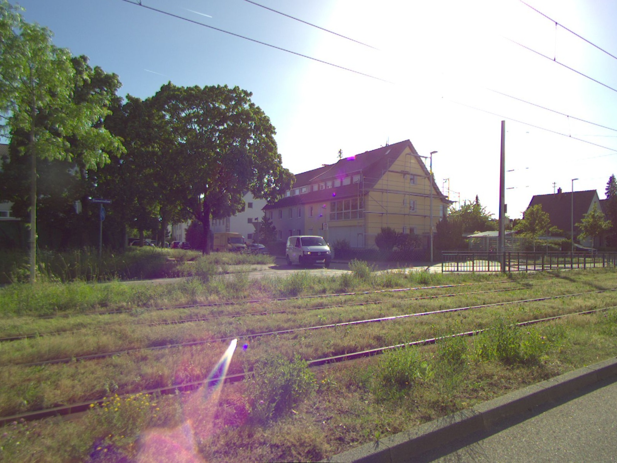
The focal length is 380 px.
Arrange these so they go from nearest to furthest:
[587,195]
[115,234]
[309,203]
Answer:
[115,234] → [309,203] → [587,195]

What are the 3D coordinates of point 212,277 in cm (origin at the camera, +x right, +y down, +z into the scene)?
(-280, 130, 1105)

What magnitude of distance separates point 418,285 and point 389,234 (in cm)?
1966

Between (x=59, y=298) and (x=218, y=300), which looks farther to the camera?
(x=218, y=300)

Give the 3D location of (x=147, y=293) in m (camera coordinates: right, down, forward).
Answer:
(-3.62, 1.33, 8.51)

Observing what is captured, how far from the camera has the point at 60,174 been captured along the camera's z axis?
2291 centimetres

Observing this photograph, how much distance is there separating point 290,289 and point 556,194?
215 feet

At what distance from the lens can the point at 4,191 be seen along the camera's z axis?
61.7ft

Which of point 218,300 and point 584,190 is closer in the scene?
point 218,300

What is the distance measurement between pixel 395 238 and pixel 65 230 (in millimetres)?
23502

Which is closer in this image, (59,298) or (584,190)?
(59,298)

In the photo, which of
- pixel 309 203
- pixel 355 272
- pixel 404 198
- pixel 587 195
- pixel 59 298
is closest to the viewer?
pixel 59 298

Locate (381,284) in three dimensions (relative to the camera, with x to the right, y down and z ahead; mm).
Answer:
(2326, 1603, 12002)

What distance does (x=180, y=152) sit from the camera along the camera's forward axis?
73.0 ft

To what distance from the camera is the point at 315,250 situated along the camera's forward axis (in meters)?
23.1

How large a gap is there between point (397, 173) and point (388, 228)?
33.5 feet

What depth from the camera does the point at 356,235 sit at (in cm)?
3900

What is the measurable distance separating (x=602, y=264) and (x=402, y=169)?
66.2 feet

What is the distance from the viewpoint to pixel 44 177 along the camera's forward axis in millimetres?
18747

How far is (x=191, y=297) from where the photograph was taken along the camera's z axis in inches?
343

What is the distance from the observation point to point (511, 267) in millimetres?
17431

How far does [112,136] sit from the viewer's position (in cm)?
954

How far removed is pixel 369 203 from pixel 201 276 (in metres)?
28.4
